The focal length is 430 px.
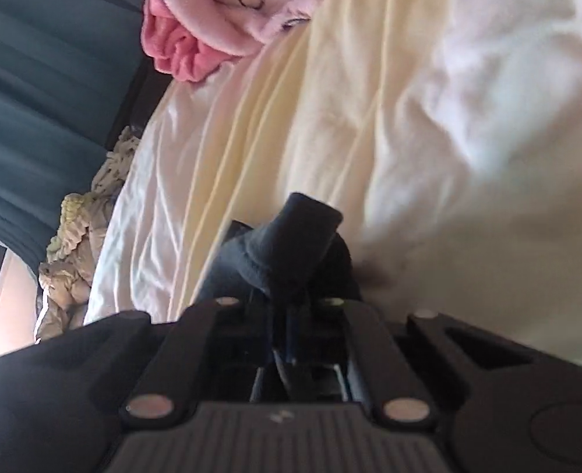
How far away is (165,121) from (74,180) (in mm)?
1185

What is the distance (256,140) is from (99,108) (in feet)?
4.906

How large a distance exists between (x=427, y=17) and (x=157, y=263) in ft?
1.109

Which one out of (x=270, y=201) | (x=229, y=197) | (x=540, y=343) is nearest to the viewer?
(x=540, y=343)

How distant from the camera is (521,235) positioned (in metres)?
0.121

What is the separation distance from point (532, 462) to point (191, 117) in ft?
1.591

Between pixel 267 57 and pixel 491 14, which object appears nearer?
pixel 491 14

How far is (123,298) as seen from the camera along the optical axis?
469 millimetres

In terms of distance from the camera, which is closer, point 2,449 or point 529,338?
point 2,449

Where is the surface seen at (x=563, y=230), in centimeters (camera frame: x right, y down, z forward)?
(7.8, 0.1, 10.8)

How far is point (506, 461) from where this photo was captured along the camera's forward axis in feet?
0.152

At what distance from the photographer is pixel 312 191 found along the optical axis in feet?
0.800

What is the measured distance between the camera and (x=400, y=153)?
0.616ft

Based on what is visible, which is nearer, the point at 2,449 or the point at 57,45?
the point at 2,449

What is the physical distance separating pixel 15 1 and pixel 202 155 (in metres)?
1.618

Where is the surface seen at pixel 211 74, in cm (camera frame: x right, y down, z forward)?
(-9.2, -18.7, 47.6)

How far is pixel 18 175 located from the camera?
137.3cm

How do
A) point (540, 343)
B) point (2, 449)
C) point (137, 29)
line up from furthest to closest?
point (137, 29)
point (540, 343)
point (2, 449)

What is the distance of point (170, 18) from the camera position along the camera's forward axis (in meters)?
0.471

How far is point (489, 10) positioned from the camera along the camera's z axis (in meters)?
0.149

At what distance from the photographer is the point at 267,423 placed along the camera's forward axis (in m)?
0.057

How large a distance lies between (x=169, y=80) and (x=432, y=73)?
88.6cm

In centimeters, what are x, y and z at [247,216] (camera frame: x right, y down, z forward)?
(-3.0, -1.4, 29.9)
